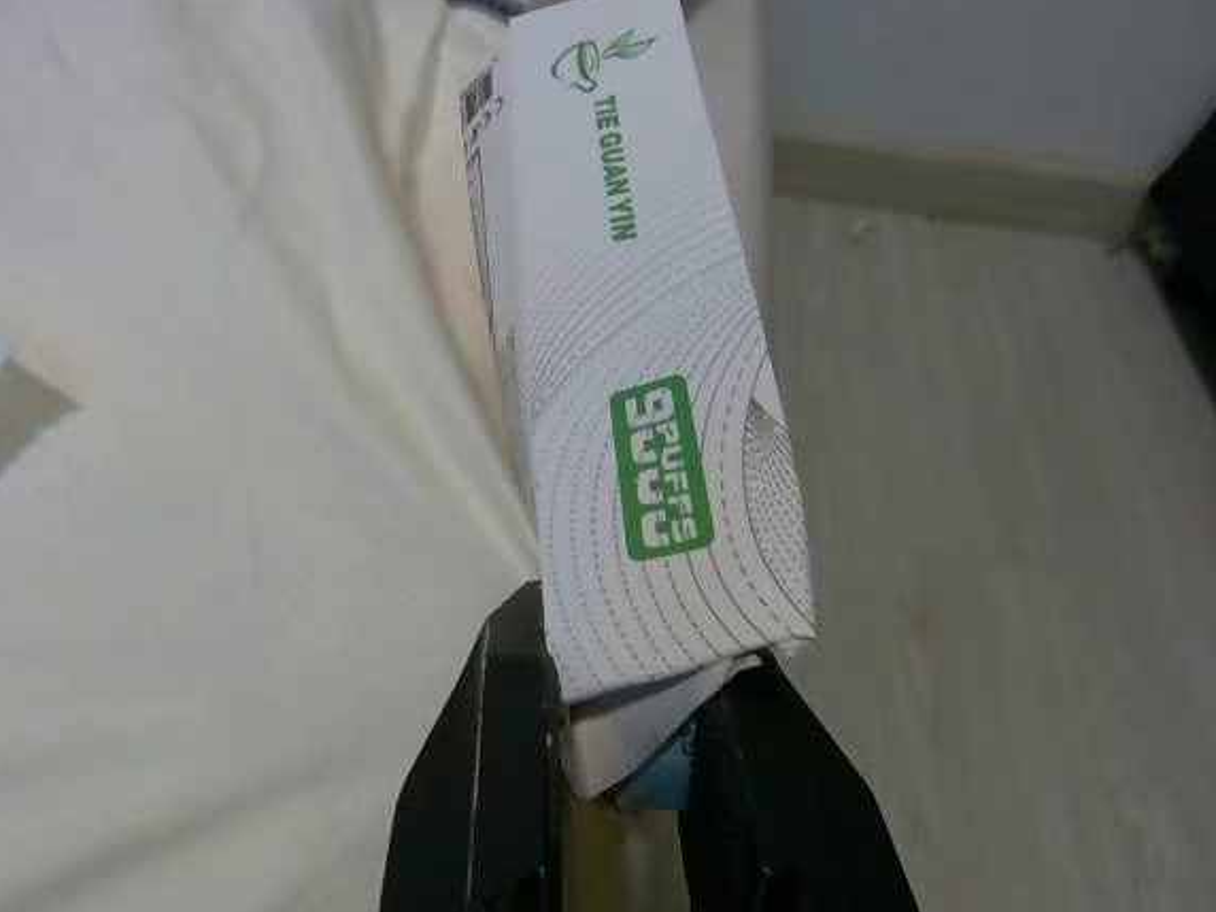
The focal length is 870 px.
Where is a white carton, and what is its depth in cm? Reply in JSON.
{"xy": [647, 428], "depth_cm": 9.6}
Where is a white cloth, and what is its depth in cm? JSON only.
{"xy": [188, 615], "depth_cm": 10.6}
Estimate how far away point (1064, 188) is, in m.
0.882
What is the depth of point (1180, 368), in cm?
82.9
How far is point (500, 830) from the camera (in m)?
0.068
